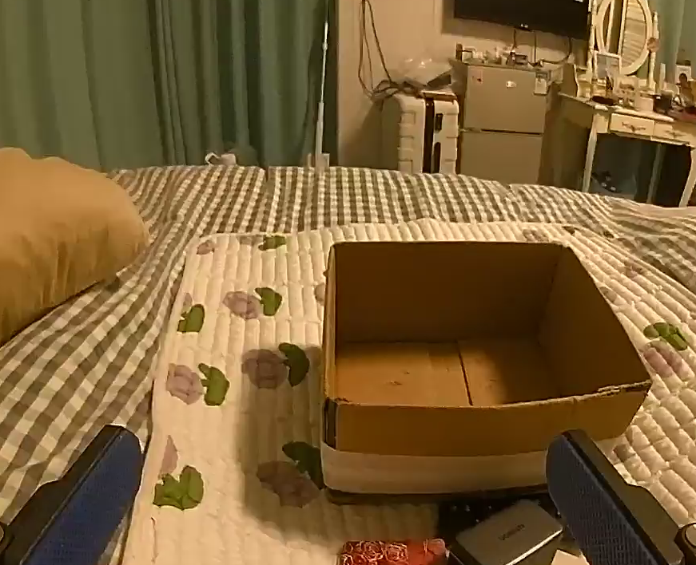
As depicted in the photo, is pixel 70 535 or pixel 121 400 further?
pixel 121 400

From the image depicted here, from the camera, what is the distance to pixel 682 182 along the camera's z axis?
2.174 metres

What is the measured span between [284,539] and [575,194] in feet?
2.535

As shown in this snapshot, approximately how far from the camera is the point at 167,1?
2025 millimetres

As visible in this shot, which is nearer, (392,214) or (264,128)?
(392,214)

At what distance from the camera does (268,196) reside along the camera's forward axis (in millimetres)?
725

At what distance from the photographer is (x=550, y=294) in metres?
0.446

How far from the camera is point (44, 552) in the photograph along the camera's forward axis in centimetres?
6.2

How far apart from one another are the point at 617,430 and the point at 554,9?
2458 mm

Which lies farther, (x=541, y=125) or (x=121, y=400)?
(x=541, y=125)

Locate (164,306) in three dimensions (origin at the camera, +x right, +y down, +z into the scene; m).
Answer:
(-0.172, 0.022, 0.437)

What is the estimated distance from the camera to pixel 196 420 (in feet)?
1.115

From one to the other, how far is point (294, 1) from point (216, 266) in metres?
2.081

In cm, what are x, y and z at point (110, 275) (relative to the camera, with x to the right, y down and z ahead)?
(-19.8, -0.6, 37.8)

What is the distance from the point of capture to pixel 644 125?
196.6 centimetres

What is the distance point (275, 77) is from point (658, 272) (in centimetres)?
219.5

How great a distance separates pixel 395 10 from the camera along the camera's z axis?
2.124m

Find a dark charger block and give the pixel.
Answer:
(504, 548)
